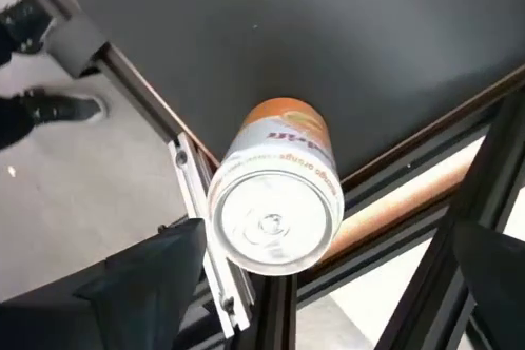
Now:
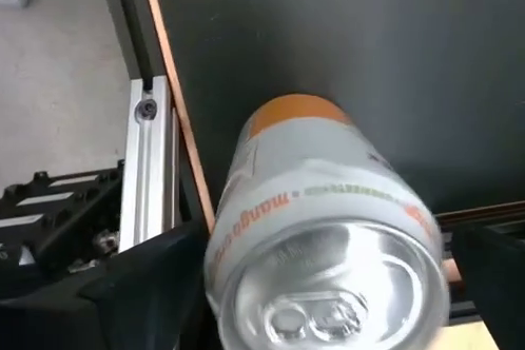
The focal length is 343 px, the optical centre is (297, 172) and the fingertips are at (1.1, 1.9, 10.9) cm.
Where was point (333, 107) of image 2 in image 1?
[288, 100]
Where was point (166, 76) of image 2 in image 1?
[183, 131]
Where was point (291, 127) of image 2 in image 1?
[243, 131]
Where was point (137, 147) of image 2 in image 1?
[185, 183]
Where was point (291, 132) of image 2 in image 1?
[239, 138]
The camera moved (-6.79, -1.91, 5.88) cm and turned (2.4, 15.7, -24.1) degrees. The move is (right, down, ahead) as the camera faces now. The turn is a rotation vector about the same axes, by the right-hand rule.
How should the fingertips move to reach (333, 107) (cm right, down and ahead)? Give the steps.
Same point in image 1: (288, 100)
Lens distortion: small
With the camera's turn undone = (288, 100) rotated by (-2.4, -15.7, 24.1) degrees = (223, 95)
Disparity in x = 223 - 333 = -110 px
Pixels from centre = 223 - 297 = -74 px
Depth = (focal length * move right - pixels from centre * move ahead) / disparity = (343 * (-6.79) - (-74) * 5.88) / (-110) = (-2328.97 - (-435.12)) / (-110) = -1893.85 / (-110) = 17.2 cm
Right of the camera = (x - centre x) * depth / focal length = (333 - 297) * 17.2 / 343 = 1.8 cm
Down from the camera = (y - centre y) * depth / focal length = (107 - 172) * 17.2 / 343 = -3.3 cm
From the fingertips = (right, down, depth) - fingertips = (1.8, -3.3, 17.2) - (1.1, 1.9, 10.9) = (0.7, -5.2, 6.3) cm
Is that point where the fingertips would close? no
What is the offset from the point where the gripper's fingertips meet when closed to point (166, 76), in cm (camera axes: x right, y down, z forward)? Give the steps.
Same point in image 1: (183, 131)
Lens distortion: small
With the camera's turn undone = (183, 131) rotated by (-2.4, -15.7, 24.1) degrees = (98, 71)
Disparity in x = 98 - 166 = -68 px
Pixels from centre = 98 - 297 = -199 px
Depth = (focal length * move right - pixels from centre * move ahead) / disparity = (343 * (-6.79) - (-199) * 5.88) / (-68) = (-2328.97 - (-1170.12)) / (-68) = -1158.85 / (-68) = 17.0 cm
Right of the camera = (x - centre x) * depth / focal length = (166 - 297) * 17.0 / 343 = -6.5 cm
Down from the camera = (y - centre y) * depth / focal length = (76 - 172) * 17.0 / 343 = -4.8 cm
From the fingertips = (right, down, depth) - fingertips = (-6.5, -4.8, 17.0) - (1.1, 1.9, 10.9) = (-7.6, -6.7, 6.1) cm
Is that point where the fingertips would close? no
